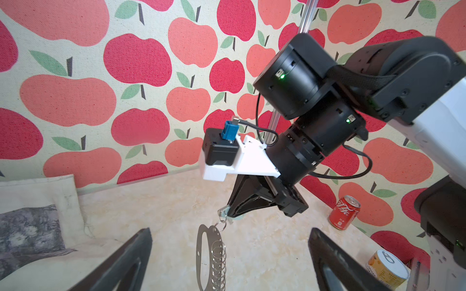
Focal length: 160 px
**What is the true length of the red can at column 345, row 211, not its size in pixels?
(a) 12.5 cm (b) 22.2 cm**
a

**Along the viewing direction, how far away is the red can at column 345, row 211?
(a) 59.0 cm (b) 27.0 cm (c) 12.4 cm**
a

